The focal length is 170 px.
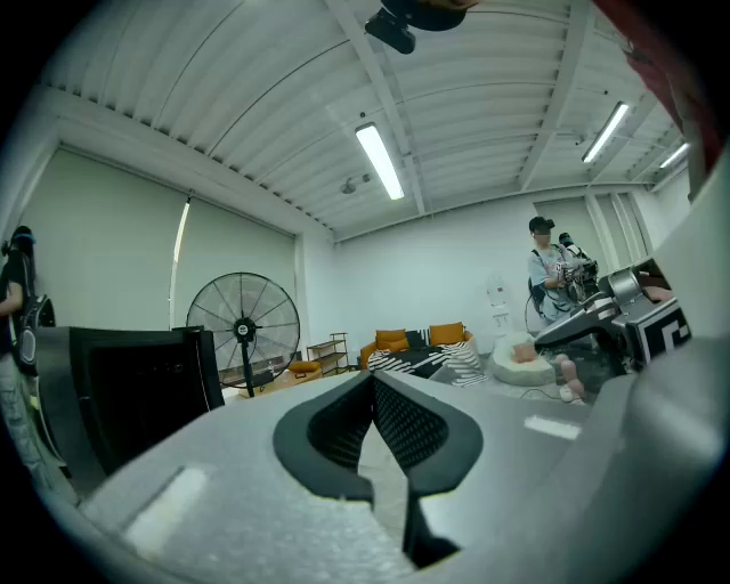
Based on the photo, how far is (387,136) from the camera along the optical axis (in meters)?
1.51

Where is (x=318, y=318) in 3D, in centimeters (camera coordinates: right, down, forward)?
(-82.3, 53.9, 281.8)

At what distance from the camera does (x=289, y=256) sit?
271.0 centimetres

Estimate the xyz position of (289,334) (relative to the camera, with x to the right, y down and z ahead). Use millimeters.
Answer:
(-578, 353, 1181)

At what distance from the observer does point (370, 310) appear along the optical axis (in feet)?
10.71

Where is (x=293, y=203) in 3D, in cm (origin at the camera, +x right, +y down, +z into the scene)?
(-117.3, -132.8, 246.1)

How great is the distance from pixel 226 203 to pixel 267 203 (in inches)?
21.58

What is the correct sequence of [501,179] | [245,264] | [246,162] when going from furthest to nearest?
[501,179], [245,264], [246,162]

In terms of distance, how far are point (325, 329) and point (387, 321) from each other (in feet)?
3.68

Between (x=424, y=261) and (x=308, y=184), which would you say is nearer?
(x=308, y=184)

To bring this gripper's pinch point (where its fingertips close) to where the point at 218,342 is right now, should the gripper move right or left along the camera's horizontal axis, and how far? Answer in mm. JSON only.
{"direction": "left", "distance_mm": 925}

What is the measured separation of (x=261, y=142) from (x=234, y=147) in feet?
1.04

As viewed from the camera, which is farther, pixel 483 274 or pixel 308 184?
pixel 483 274

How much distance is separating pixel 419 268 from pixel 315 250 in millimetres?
1915

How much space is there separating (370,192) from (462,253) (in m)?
1.90

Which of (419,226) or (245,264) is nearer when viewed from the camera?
(245,264)

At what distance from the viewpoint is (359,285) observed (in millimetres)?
3408

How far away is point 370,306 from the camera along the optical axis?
3.28 metres

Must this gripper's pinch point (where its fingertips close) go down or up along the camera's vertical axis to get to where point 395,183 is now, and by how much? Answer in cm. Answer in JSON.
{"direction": "up", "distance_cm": 132.7}

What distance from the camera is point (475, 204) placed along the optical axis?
9.177 feet

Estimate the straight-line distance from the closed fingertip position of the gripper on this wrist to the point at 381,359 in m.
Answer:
2.52

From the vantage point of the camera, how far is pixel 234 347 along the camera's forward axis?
93.8cm

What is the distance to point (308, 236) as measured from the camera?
2.89 m

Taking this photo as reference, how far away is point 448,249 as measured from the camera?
2898mm

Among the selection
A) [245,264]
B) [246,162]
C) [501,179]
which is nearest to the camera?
[246,162]

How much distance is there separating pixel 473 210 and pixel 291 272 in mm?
3484

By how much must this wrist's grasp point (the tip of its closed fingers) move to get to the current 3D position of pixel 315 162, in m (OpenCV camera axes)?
(-0.642, -1.570, 1.672)
